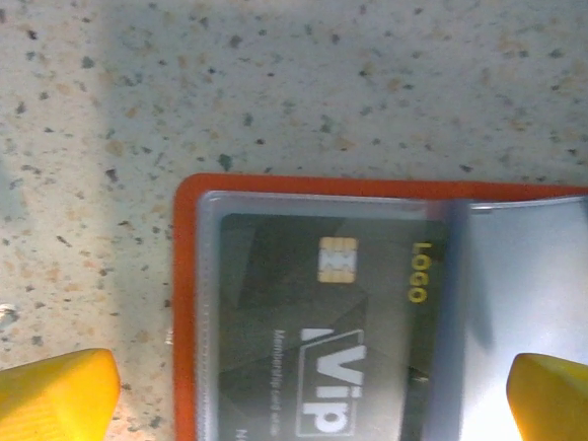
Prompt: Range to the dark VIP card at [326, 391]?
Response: Somewhere near 10.8 centimetres.

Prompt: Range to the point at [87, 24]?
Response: Somewhere near 9.3 centimetres.

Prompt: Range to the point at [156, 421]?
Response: Somewhere near 11.0 centimetres.

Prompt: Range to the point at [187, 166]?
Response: Somewhere near 10.0 centimetres.

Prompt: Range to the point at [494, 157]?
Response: Somewhere near 10.5 centimetres.

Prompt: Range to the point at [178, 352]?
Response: Somewhere near 10.6 centimetres.

